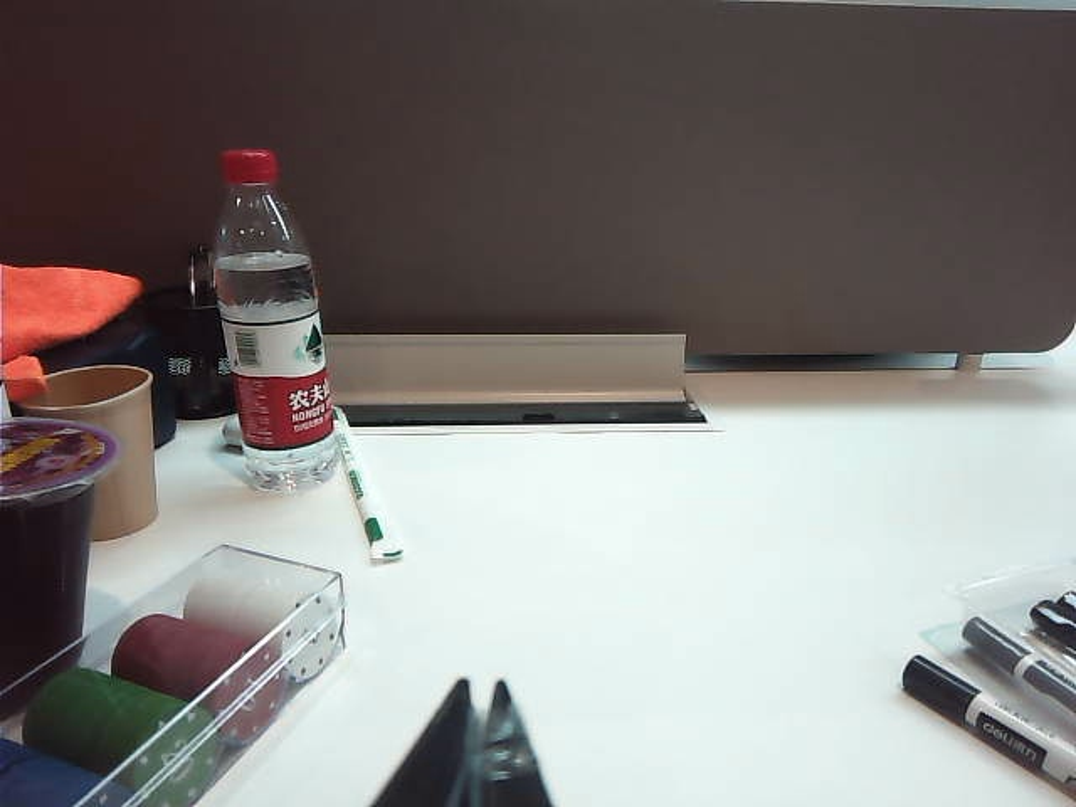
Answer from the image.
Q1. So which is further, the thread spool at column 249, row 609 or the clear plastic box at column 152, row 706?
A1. the thread spool

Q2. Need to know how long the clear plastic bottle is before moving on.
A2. 23.0 cm

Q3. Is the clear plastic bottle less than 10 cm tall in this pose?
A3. no

